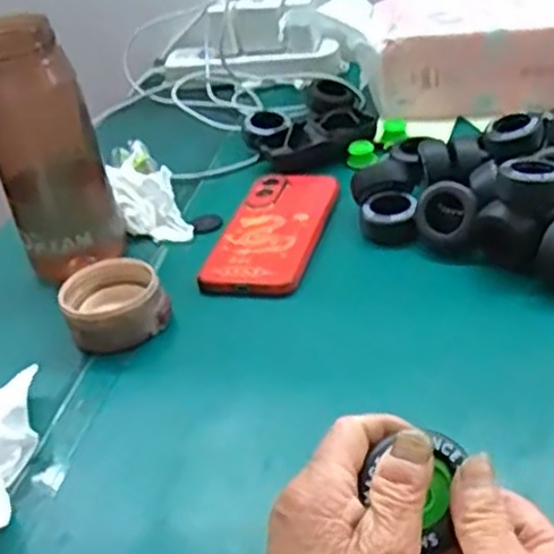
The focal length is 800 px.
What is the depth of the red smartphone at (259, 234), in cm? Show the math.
Edge pixels: (199, 288), (337, 180)
Physical size parallel to the image plane ≈ 14.2 cm
Size in the image = √((337 − 199)² + (288 − 180)²) = 175 px
Distance from the camera = focal length × physical size ÷ size in the image = 800 × 14.2 ÷ 175 = 64.9 cm
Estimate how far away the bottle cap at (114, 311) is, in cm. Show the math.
Edge pixels: (67, 326), (161, 284)
Physical size parallel to the image plane ≈ 7.3 cm
Size in the image = √((161 − 67)² + (326 − 284)²) = 103 px
Distance from the camera = focal length × physical size ÷ size in the image = 800 × 7.3 ÷ 103 = 56.7 cm
